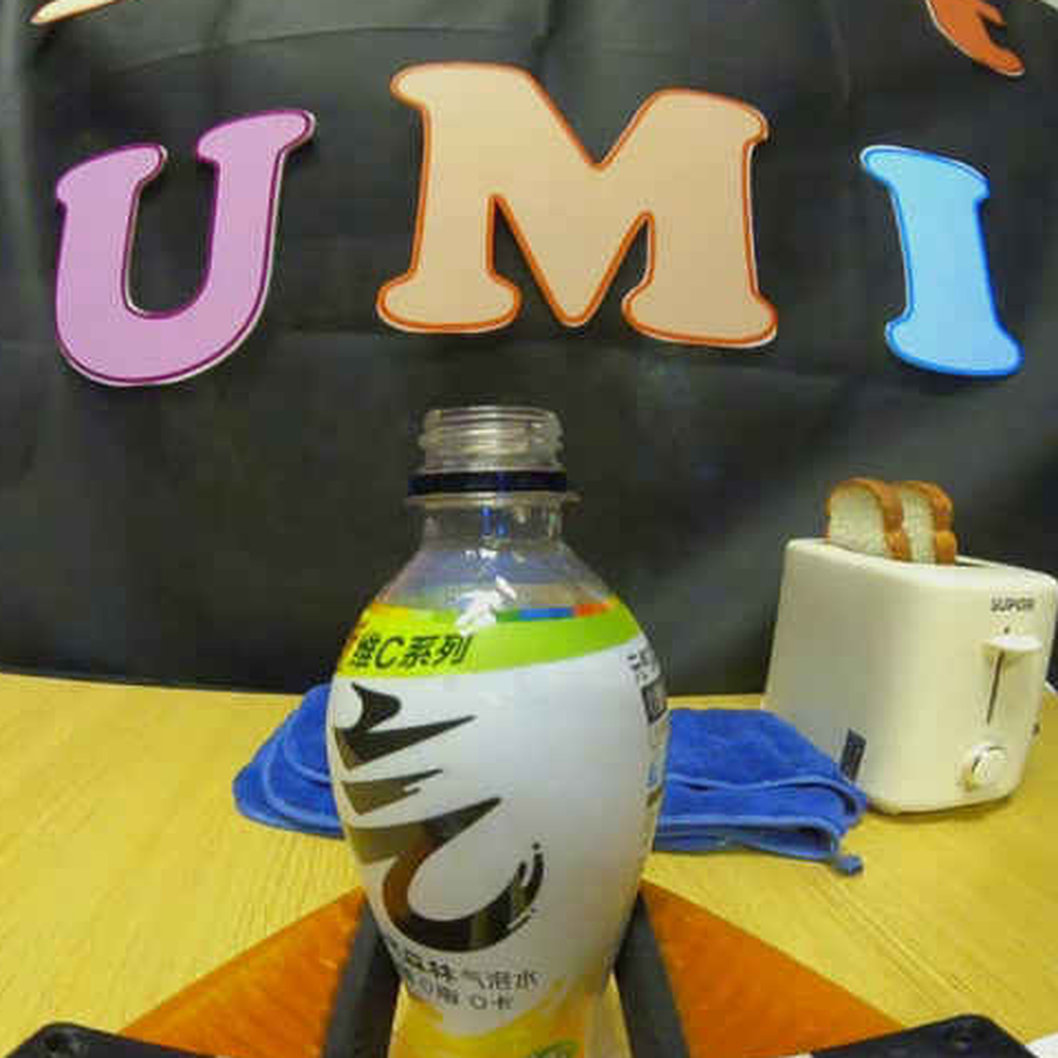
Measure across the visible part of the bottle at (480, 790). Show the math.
Actual size ≈ 5.0 cm
Edge pixels: (333, 790), (662, 790)
Size in the image = 662 − 333 = 329 px
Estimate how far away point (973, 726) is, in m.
0.327
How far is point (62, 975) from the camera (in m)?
0.189
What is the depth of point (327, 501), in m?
0.576
